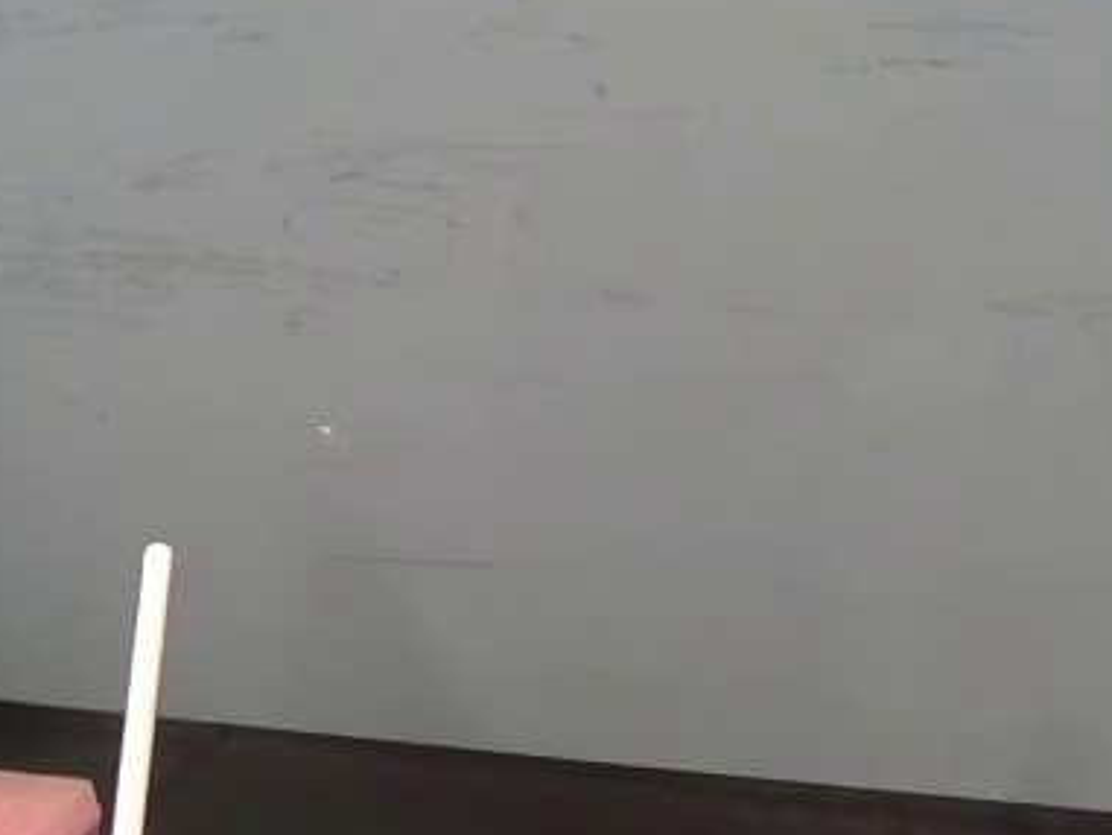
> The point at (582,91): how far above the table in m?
0.263
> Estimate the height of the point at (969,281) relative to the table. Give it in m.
0.169
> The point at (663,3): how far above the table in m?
0.308
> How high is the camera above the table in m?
0.251
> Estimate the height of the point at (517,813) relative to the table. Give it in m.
0.000
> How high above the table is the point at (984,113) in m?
0.257
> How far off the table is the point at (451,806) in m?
0.000
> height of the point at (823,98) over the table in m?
0.262
